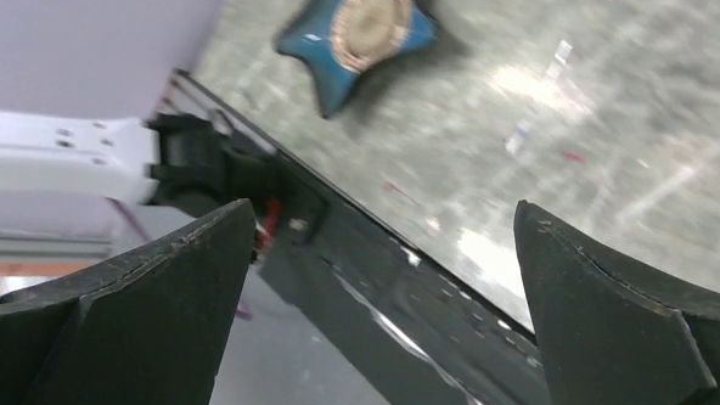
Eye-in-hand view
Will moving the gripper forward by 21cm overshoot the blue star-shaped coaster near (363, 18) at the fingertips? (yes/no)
no
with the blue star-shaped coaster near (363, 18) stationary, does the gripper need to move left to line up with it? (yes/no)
yes
